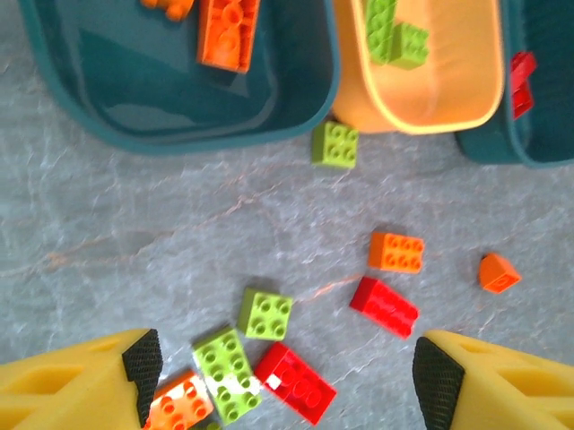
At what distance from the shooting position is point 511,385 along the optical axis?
64mm

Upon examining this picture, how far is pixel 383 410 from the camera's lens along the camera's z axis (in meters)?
0.337

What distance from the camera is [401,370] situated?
1.141 feet

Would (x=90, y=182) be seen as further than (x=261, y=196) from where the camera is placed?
No

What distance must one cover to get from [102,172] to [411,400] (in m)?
0.353

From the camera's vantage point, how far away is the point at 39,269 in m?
0.203

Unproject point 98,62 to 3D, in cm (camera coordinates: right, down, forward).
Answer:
(-11.3, -9.4, 21.3)

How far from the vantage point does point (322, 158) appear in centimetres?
27.9

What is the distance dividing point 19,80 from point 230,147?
126mm

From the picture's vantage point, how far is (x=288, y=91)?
0.256 metres

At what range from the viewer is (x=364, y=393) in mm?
326

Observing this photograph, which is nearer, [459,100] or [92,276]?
[92,276]

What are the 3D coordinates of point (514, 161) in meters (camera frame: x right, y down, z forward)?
(0.224, -0.052, 0.338)

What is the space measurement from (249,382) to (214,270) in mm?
85

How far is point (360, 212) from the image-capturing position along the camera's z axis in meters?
0.319

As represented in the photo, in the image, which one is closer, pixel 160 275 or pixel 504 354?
pixel 504 354

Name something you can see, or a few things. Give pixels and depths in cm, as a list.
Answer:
- red brick (296, 387): 26.7 cm
- long lime brick (225, 386): 24.9 cm

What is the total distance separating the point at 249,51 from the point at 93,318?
0.201 metres
